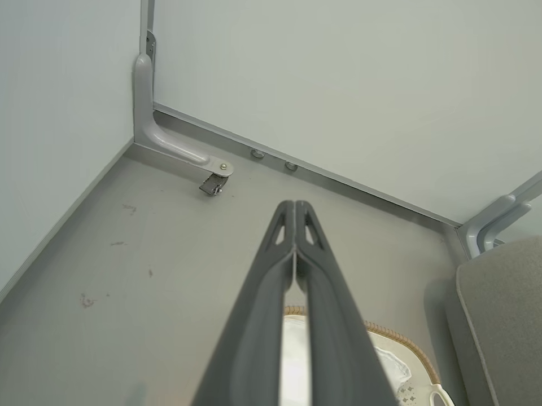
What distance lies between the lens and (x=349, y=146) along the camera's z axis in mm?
650

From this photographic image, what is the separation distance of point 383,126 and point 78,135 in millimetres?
563

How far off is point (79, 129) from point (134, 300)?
27.2cm

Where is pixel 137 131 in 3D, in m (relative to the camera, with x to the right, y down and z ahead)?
(-0.255, -0.137, 0.533)

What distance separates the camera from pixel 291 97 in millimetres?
580

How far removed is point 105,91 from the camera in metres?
0.391

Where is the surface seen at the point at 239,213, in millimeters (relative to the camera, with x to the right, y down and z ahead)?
(-71, 23, 631)

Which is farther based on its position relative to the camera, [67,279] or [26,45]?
[67,279]

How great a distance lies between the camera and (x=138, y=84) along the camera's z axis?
1.502 feet

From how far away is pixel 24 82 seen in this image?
0.253 meters

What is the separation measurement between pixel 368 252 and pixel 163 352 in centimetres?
50.4

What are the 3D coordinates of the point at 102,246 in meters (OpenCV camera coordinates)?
(-0.292, 0.075, 0.489)

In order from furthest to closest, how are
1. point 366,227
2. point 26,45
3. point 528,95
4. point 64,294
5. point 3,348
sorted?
point 366,227 → point 528,95 → point 64,294 → point 3,348 → point 26,45

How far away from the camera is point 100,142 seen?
1.425 ft

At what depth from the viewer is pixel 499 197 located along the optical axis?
693 millimetres

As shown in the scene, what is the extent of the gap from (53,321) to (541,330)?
739 millimetres

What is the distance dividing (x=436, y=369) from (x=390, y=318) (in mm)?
134

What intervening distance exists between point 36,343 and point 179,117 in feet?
1.627

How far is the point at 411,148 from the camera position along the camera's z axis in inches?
24.69

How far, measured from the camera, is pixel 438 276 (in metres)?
0.730

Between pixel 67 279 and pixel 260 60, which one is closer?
pixel 67 279

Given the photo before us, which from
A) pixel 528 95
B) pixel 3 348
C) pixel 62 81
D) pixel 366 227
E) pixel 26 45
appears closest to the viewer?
pixel 26 45
